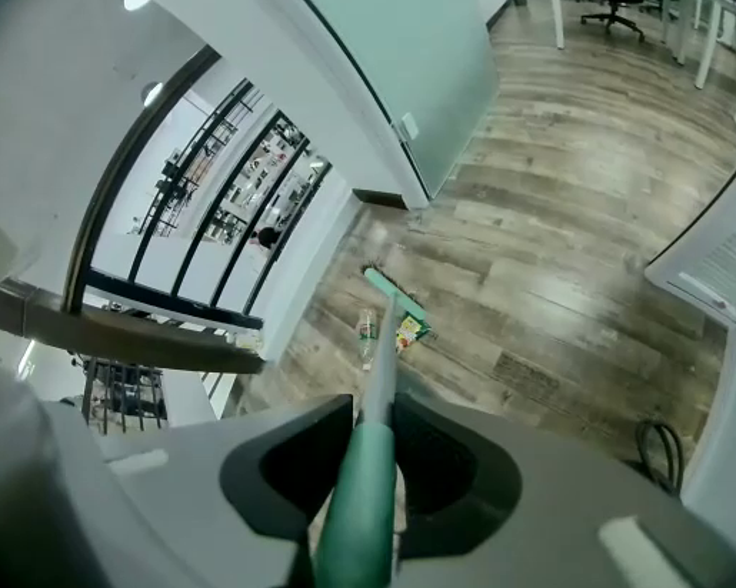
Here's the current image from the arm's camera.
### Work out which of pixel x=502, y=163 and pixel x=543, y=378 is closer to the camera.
Pixel x=543, y=378

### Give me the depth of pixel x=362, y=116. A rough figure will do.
0.57 m

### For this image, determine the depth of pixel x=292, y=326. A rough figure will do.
1.14 m

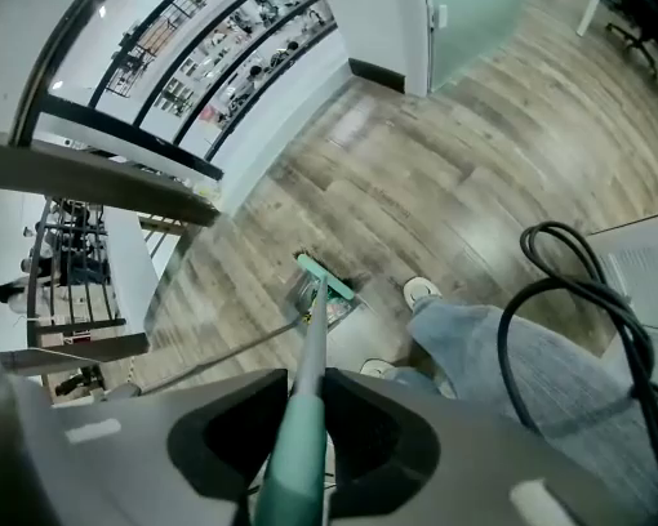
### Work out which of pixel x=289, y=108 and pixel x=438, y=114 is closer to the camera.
Pixel x=438, y=114

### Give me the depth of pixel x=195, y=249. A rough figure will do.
1.09 m

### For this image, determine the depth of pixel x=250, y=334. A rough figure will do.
0.91 m

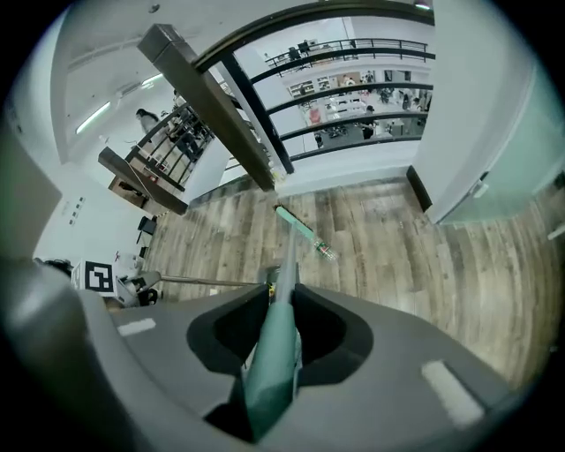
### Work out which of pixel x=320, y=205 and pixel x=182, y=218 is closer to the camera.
Pixel x=320, y=205

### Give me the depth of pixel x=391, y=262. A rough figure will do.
0.61 m

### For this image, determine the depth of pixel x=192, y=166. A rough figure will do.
2.27 m

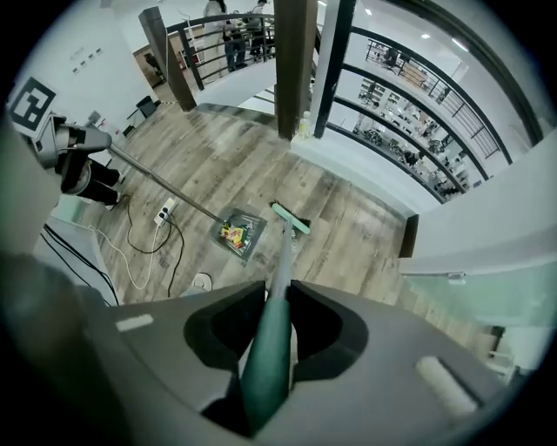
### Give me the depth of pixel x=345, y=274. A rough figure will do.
0.67 m

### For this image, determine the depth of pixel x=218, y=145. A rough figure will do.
0.97 m

